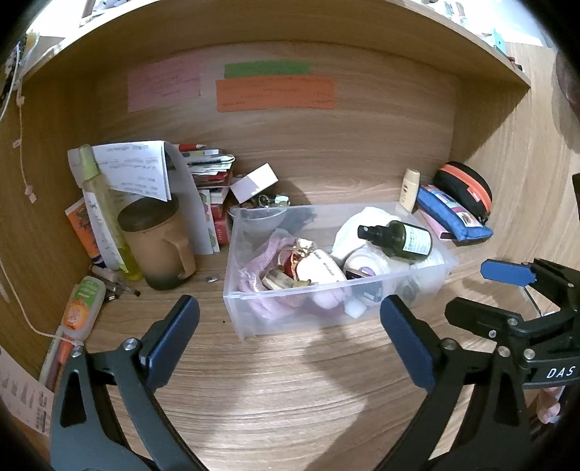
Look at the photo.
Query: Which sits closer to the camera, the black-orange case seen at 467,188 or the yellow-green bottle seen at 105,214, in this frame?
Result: Looks like the yellow-green bottle.
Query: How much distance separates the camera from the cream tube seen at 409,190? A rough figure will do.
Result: Maybe 0.42 m.
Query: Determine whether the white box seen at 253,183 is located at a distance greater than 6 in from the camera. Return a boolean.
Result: True
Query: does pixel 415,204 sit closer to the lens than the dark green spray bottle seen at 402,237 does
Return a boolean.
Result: False
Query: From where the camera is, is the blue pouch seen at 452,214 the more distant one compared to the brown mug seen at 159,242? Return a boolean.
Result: True
